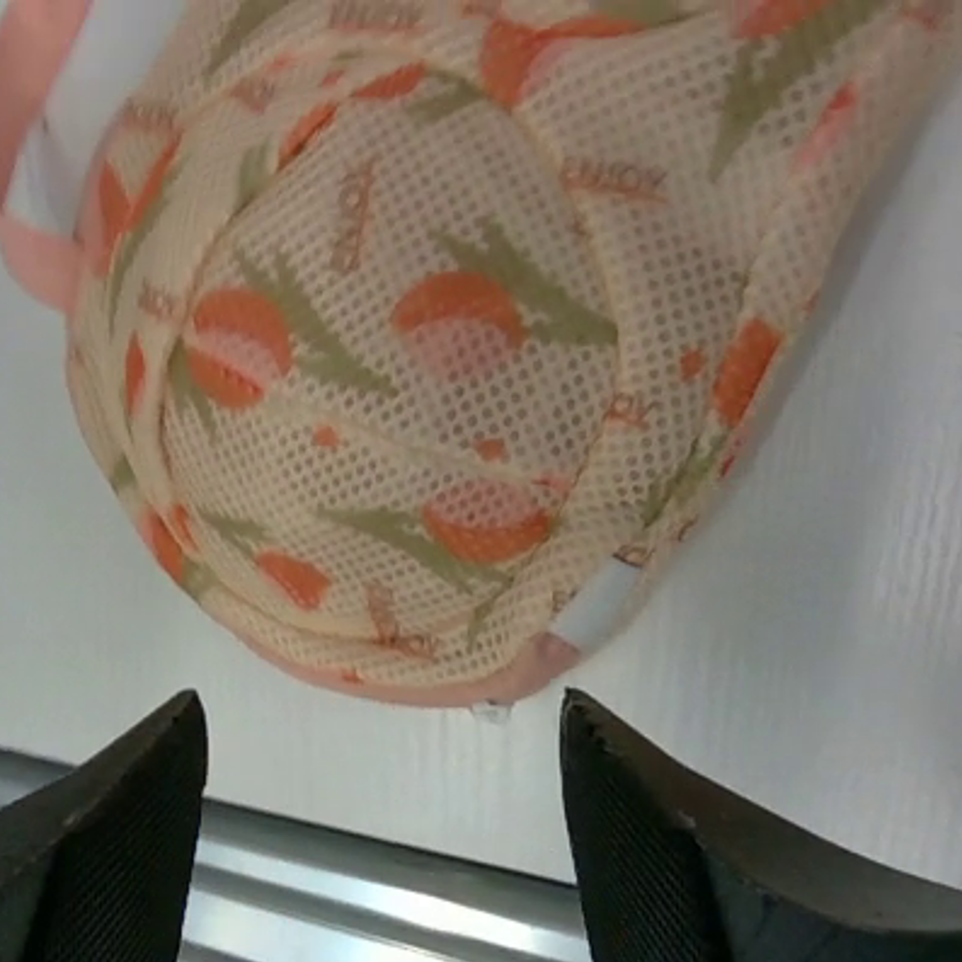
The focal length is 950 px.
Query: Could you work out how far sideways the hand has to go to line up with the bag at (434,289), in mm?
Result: 12 to the right
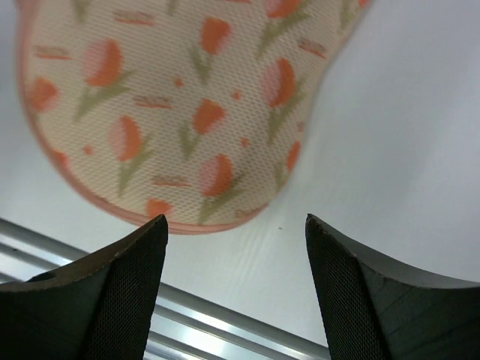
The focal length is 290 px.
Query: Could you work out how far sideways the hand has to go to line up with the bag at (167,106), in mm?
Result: 42 to the left
